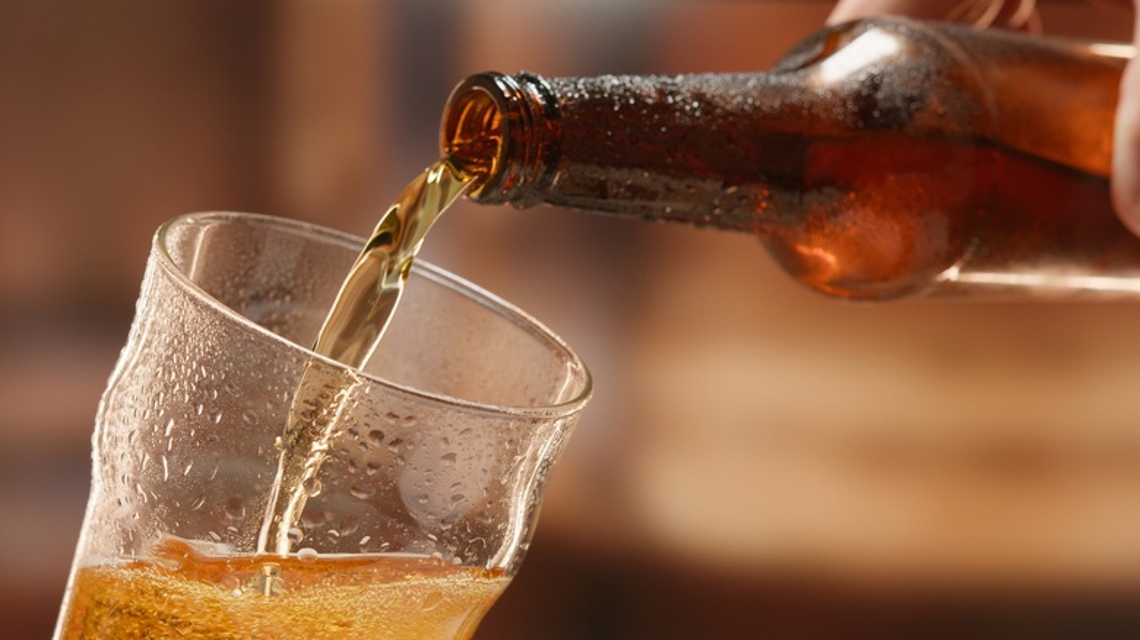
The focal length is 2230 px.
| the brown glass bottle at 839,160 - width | 0.059 m |
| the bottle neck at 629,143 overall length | 0.076 m |
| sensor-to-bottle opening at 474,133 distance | 0.435 m |
